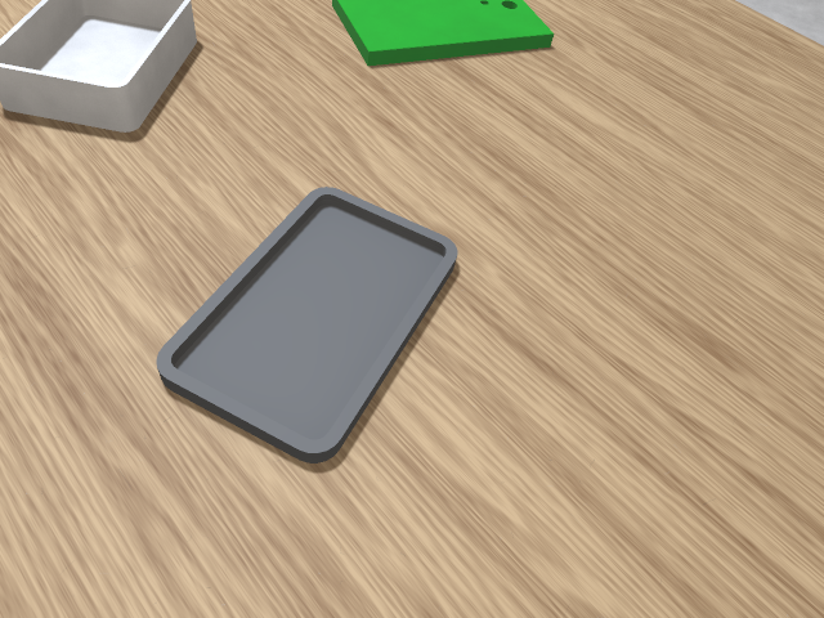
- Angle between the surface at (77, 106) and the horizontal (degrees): 90°
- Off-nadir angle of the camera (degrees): 39°
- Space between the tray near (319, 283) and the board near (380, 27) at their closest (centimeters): 17.7 centimetres
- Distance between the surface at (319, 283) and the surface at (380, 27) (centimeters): 30.0 centimetres
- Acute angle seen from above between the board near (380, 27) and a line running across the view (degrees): 22°
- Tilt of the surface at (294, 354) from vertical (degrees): 90°
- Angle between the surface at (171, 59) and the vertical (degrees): 0°
